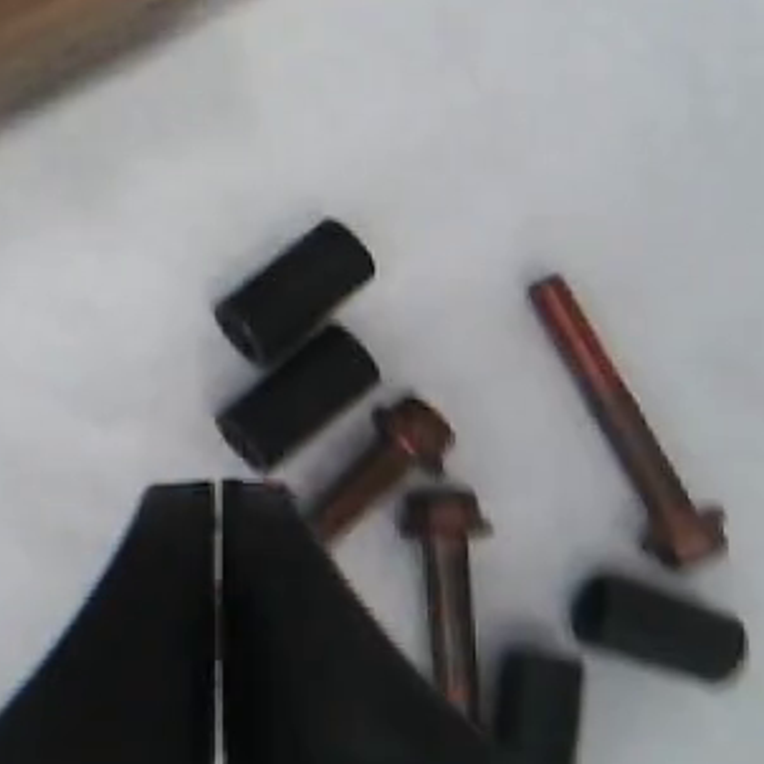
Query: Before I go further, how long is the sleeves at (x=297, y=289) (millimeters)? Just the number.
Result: 37
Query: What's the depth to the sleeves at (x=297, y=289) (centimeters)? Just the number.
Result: 27.6
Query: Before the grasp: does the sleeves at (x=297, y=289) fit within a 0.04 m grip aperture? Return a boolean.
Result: true
